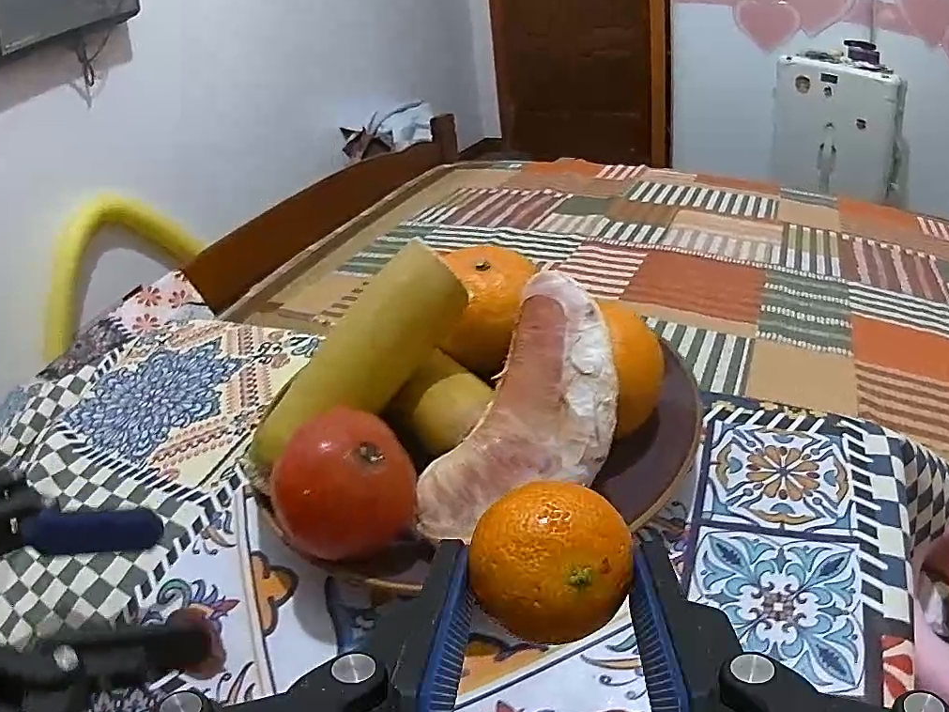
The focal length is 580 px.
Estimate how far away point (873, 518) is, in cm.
20.8
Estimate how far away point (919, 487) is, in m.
0.269
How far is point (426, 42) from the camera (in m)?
2.072
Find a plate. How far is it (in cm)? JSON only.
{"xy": [643, 468], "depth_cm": 22.0}
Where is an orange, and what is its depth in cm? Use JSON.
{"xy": [549, 552], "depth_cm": 10.7}
